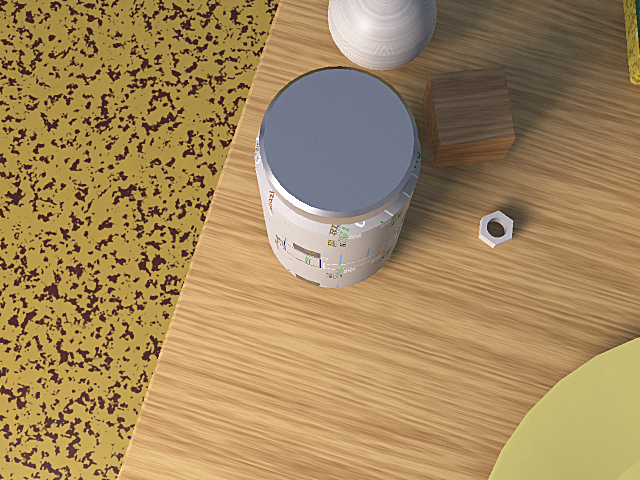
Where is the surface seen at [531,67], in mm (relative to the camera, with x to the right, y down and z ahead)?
(115, -94, 578)

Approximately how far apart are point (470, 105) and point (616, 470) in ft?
0.640

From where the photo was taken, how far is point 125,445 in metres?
1.426

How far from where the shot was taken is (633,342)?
1.721 ft

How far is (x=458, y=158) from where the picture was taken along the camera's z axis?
0.552 meters

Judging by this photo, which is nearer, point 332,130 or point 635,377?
point 332,130

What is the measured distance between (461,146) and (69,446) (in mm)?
1034

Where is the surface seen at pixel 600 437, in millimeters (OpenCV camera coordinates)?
(138, 97, 522)

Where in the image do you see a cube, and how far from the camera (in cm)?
(468, 117), 53.0 cm

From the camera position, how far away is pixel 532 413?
0.516m

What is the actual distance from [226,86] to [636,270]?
41.92 inches

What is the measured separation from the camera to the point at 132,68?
5.086ft

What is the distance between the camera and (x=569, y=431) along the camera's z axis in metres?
0.519

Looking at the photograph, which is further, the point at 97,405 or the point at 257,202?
the point at 97,405

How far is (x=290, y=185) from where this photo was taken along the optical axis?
41.5cm

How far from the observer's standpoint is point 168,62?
5.094 ft

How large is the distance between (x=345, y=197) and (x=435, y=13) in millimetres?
173
